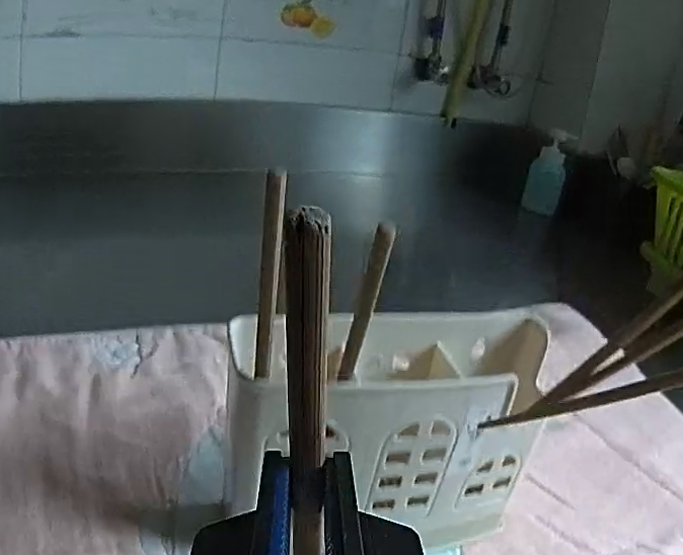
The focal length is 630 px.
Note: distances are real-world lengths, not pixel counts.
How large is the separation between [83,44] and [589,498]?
3.058 ft

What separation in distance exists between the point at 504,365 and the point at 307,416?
0.303 m

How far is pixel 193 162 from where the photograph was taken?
1.030 meters

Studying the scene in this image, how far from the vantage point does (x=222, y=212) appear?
34.74 inches

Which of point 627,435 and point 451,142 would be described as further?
point 451,142

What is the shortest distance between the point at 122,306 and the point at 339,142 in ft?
2.035

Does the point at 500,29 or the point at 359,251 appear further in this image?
the point at 500,29

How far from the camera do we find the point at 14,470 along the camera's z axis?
37.4 cm

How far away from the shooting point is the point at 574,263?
931 millimetres

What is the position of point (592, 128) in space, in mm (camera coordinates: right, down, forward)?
(486, -292, 1122)

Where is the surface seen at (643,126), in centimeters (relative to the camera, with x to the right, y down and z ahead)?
(62.8, -31.9, 116.7)

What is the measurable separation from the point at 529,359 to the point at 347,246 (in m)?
0.470

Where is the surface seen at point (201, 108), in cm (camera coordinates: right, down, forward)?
(-23.1, -28.3, 99.9)

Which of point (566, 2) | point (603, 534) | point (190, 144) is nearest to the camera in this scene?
point (603, 534)

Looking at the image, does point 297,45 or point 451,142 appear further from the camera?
point 451,142

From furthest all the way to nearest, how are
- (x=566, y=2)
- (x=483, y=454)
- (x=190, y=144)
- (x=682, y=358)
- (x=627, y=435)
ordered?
(x=566, y=2)
(x=190, y=144)
(x=682, y=358)
(x=627, y=435)
(x=483, y=454)

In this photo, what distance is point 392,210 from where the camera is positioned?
1006 mm

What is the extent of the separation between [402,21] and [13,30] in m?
0.670

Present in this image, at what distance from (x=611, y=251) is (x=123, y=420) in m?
0.865

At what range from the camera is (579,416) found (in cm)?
53.8

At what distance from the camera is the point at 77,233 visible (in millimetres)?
750

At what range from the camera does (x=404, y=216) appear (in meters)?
0.982

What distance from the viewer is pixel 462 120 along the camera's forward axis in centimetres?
118.8
